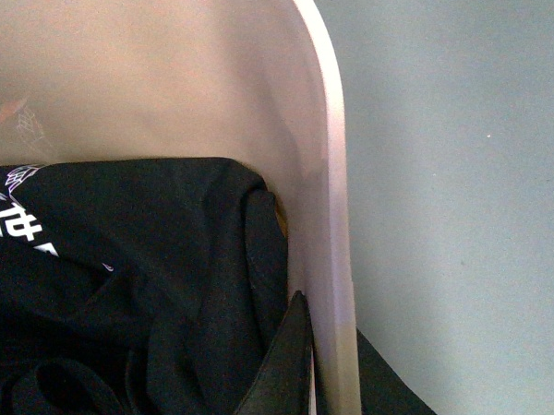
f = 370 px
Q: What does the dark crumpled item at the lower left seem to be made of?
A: Fabric
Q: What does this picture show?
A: A close view over the pale rim of a container with dark, crumpled cloth bearing white markings inside it, next to a plain grey-blue surface.
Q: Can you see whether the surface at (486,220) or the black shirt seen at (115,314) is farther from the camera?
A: surface at (486,220)
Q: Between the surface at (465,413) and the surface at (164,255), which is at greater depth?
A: surface at (465,413)
